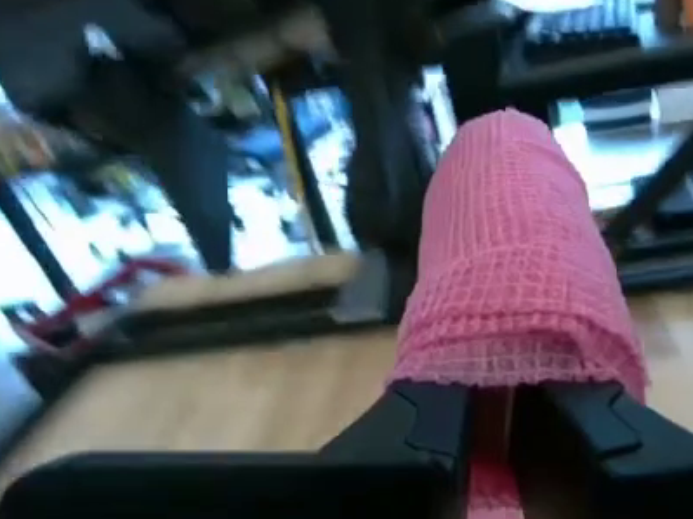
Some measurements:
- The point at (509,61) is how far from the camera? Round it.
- About 30 in.
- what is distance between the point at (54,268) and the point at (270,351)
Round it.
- About 108 in.
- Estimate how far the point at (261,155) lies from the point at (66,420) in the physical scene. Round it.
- About 102 in.
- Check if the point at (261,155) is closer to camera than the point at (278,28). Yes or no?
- No.
